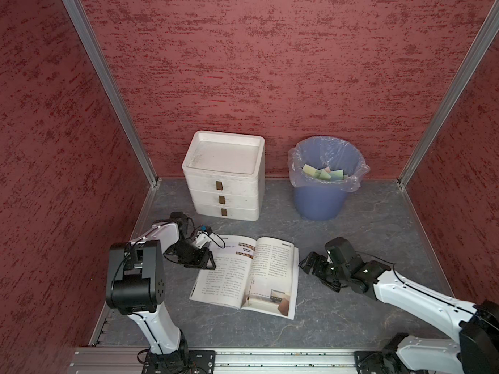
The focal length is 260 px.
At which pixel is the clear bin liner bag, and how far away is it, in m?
(315, 152), 1.006 m
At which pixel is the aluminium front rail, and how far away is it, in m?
(239, 367), 0.767 m
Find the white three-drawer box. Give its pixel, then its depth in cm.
(224, 173), 90.7 cm
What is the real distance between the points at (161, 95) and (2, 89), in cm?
46.2
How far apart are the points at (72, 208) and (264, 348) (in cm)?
69.5
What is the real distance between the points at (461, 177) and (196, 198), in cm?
95.1
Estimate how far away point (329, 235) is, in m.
1.044
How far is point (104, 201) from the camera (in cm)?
90.6
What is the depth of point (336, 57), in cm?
84.3
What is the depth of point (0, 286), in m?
0.552
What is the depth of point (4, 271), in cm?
56.1
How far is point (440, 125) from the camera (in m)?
1.012
